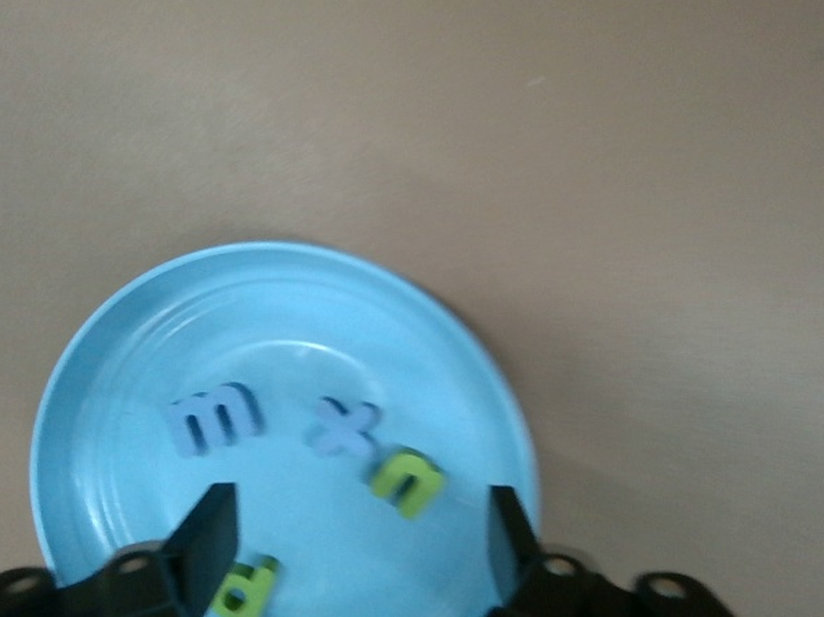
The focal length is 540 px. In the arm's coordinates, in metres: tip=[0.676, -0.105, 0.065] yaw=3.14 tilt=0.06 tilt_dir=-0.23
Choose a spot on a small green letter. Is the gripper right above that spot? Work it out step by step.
Small green letter: at (407, 475)
Going straight down, the gripper lands at: (378, 462)
Error right in the picture ≈ 0.013 m
Error up in the picture ≈ -0.005 m
Picture right, in the arm's axes = (cos(yaw), sin(yaw)) = (cos(3.14), sin(3.14)) = (-1.000, 0.002)
Picture up, in the arm's axes = (-sin(yaw), cos(yaw)) = (-0.002, -1.000)
Move = error right · picture right + error up · picture up = 0.013 · (-1.000, 0.002) + (-0.005) · (-0.002, -1.000) = (-0.013, 0.005) m
Goal = tip + move = (0.676, -0.105) + (-0.013, 0.005) = (0.663, -0.100) m
Length of the move = √((-0.013)² + 0.005²) = 0.014 m
Lined up (within 0.02 m)? 0.014 < 0.02, so yes
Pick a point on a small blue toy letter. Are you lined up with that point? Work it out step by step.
Small blue toy letter: at (204, 420)
Going straight down, the gripper lands at: (378, 462)
Error right in the picture ≈ -0.070 m
Error up in the picture ≈ 0.020 m
Picture right, in the arm's axes = (cos(yaw), sin(yaw)) = (cos(3.14), sin(3.14)) = (-1.000, 0.002)
Picture up, in the arm's axes = (-sin(yaw), cos(yaw)) = (-0.002, -1.000)
Move = error right · picture right + error up · picture up = -0.070 · (-1.000, 0.002) + 0.020 · (-0.002, -1.000) = (0.070, -0.020) m
Goal = tip + move = (0.676, -0.105) + (0.070, -0.020) = (0.746, -0.125) m
Length of the move = √(0.070² + (-0.020)²) = 0.073 m
Lined up (within 0.02 m)? 0.073 ≥ 0.02, so no
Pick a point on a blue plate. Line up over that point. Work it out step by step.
Blue plate: at (318, 365)
Going straight down, the gripper lands at: (378, 462)
Error right in the picture ≈ -0.023 m
Error up in the picture ≈ 0.041 m
Picture right, in the arm's axes = (cos(yaw), sin(yaw)) = (cos(3.14), sin(3.14)) = (-1.000, 0.002)
Picture up, in the arm's axes = (-sin(yaw), cos(yaw)) = (-0.002, -1.000)
Move = error right · picture right + error up · picture up = -0.023 · (-1.000, 0.002) + 0.041 · (-0.002, -1.000) = (0.023, -0.041) m
Goal = tip + move = (0.676, -0.105) + (0.023, -0.041) = (0.699, -0.146) m
Length of the move = √(0.023² + (-0.041)²) = 0.047 m
Already lined up (within 0.02 m)? 0.047 ≥ 0.02, so no
